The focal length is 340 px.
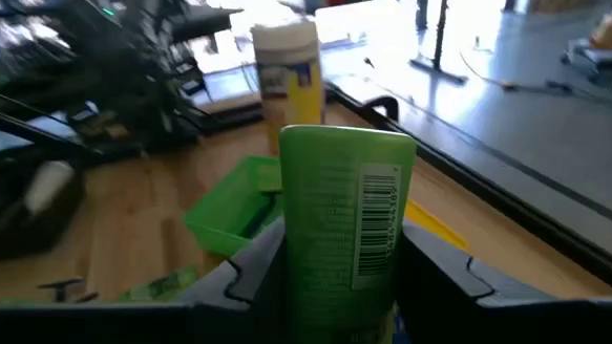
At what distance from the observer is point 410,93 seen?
2909mm

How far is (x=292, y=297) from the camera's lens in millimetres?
88

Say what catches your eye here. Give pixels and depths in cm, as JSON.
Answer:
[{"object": "tube", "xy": [345, 217], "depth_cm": 8.2}]

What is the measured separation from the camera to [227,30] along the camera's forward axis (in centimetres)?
111.0

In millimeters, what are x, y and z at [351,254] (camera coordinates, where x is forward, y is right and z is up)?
(84, 11, -20)

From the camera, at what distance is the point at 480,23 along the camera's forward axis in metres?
4.167

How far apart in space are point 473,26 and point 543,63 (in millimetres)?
1115

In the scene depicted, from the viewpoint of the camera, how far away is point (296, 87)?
1.725 feet

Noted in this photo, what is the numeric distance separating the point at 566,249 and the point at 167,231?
48.5 cm

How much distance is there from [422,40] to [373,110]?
3.755 m

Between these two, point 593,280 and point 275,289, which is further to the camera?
point 593,280

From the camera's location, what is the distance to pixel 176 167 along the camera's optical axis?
0.604 meters

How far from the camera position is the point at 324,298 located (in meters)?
0.085

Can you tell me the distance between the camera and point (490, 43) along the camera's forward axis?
11.953ft

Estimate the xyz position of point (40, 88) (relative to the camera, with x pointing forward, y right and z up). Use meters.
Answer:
(0.832, -0.653, 0.205)

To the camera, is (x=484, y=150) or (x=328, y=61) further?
(x=328, y=61)

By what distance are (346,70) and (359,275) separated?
3511 mm

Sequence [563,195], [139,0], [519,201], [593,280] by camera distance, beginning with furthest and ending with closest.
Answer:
[563,195]
[139,0]
[519,201]
[593,280]
